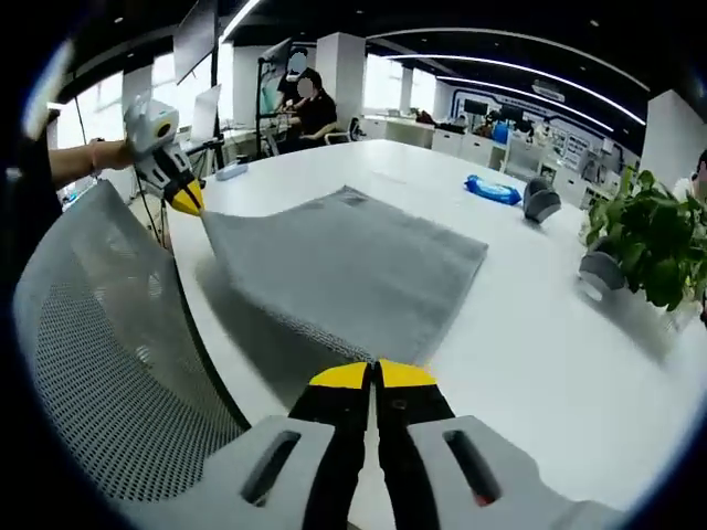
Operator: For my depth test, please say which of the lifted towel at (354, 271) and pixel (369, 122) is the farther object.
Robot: pixel (369, 122)
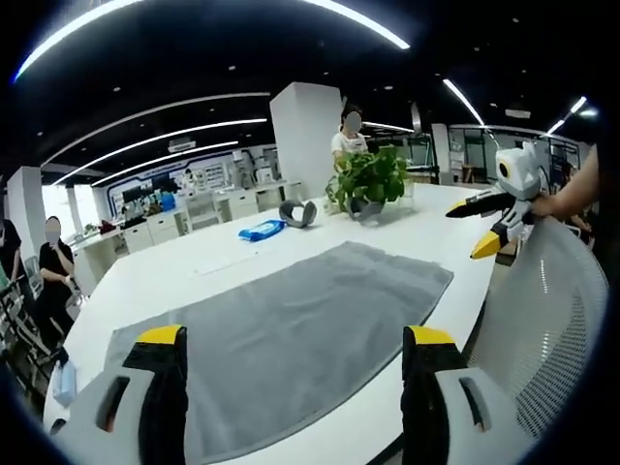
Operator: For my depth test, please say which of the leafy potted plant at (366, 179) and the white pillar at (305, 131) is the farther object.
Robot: white pillar
